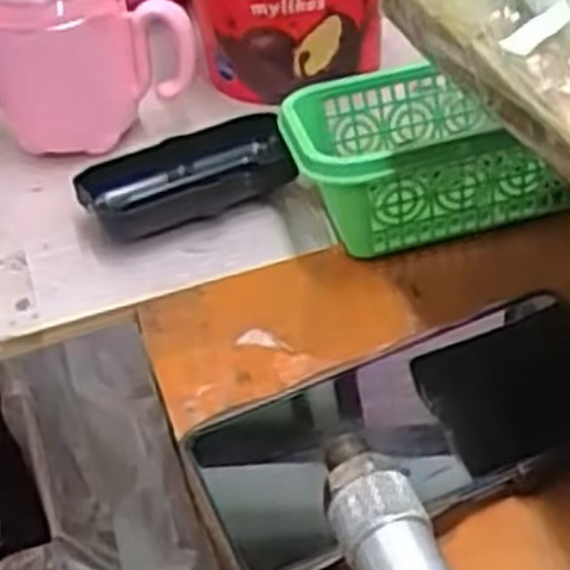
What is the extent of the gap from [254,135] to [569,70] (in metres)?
0.251

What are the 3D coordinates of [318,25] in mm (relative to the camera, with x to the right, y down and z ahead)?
(19, -145, 556)

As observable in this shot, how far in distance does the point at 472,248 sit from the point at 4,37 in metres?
0.257

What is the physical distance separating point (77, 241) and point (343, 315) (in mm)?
152

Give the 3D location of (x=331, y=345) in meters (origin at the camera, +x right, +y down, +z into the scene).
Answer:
(0.019, 0.025, 0.413)

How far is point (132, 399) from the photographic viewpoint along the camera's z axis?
0.825 m

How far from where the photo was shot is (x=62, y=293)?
47.0 cm

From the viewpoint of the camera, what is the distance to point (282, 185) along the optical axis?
1.676 ft

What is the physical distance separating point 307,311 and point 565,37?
175 millimetres

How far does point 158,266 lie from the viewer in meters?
0.482

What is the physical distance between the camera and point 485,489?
341 mm

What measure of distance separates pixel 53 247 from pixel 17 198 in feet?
0.173

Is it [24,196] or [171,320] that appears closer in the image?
[171,320]

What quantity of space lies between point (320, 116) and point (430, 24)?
0.482ft

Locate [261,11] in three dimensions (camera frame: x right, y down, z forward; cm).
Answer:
(-1.3, -15.0, 54.7)

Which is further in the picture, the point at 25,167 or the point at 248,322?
the point at 25,167

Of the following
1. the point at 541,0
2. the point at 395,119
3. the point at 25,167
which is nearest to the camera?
the point at 541,0

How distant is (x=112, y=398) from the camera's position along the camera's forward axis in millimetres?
831

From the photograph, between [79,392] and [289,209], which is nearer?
[289,209]

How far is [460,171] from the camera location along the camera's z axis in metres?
0.433

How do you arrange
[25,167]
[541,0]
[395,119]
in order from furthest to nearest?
[25,167] > [395,119] > [541,0]

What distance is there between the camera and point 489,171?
43.7 centimetres

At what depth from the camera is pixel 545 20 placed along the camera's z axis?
1.040 ft
